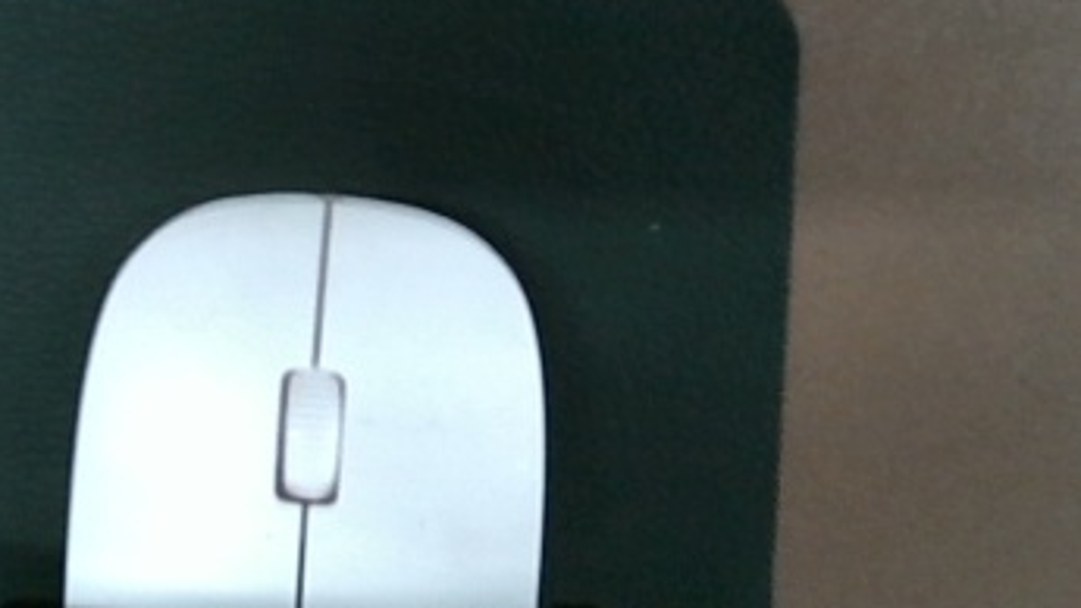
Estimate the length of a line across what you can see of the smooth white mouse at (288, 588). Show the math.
Real size: about 5.9 cm
Endpoints: (68, 578), (535, 600)
Size in the image = sqrt((535 - 68)^2 + (600 - 578)^2) = 468 px
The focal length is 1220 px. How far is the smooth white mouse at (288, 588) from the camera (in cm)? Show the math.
Depth = focal length * real size / size in the image = 1220 * 5.9 / 468 = 15.4 cm
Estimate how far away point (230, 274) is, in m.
0.15
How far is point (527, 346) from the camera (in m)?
0.15
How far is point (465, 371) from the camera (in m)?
0.15
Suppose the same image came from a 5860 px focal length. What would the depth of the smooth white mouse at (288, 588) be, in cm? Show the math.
Depth = focal length * real size / size in the image = 5860 * 5.9 / 468 = 73.9 cm
